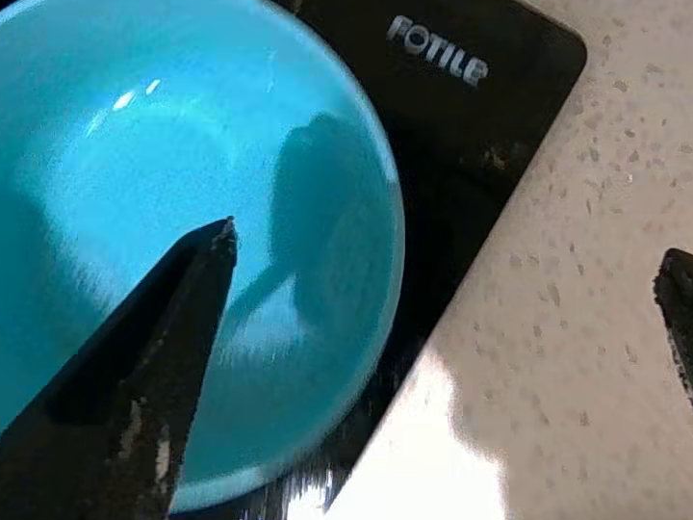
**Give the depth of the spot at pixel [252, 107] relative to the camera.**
172 millimetres

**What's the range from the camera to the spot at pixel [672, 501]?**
177 millimetres

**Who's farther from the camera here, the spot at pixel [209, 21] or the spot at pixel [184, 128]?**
The spot at pixel [184, 128]

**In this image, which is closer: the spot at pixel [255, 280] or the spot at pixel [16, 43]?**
The spot at pixel [16, 43]

